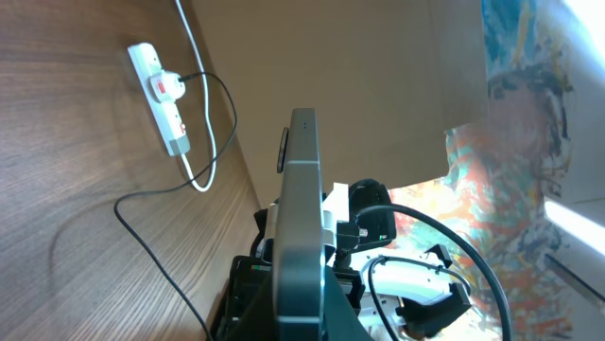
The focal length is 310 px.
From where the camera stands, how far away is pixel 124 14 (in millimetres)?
529

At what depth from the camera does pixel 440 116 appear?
0.936m

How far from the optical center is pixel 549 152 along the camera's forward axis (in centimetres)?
241.8

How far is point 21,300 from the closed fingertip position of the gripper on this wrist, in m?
0.324

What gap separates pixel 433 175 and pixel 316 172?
1.010m

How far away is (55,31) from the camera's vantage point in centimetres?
37.9

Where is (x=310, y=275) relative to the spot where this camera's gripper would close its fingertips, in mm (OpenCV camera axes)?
(2, -13, -35)

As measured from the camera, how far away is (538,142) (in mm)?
2406

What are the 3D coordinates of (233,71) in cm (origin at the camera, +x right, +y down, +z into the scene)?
(-20.8, -30.0, 92.2)

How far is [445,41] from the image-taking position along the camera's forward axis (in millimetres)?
871

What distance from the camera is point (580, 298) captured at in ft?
9.093

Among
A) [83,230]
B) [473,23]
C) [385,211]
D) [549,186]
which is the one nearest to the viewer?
[385,211]

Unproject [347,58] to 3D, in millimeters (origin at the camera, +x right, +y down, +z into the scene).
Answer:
(130, -330, 894)

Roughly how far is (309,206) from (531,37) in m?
2.923

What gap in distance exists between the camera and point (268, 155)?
3.297 feet

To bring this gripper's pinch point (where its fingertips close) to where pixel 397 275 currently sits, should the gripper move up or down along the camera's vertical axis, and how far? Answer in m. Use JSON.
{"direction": "down", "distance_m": 0.097}

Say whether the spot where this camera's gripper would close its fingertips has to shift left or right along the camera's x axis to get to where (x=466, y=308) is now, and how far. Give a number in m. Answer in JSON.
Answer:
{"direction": "right", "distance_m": 0.219}

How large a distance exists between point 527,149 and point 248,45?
2.494m

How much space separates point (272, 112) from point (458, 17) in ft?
1.949

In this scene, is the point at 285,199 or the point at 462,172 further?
the point at 462,172

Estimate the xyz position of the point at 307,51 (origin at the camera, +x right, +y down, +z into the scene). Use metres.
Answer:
(0.014, -0.349, 0.893)

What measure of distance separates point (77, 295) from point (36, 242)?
0.238ft

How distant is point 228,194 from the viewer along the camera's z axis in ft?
2.652

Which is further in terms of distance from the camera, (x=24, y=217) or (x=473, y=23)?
(x=473, y=23)

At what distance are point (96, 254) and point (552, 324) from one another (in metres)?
3.891

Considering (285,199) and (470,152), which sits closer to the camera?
(285,199)

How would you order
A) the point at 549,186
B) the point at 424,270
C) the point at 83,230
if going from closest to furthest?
the point at 83,230, the point at 424,270, the point at 549,186
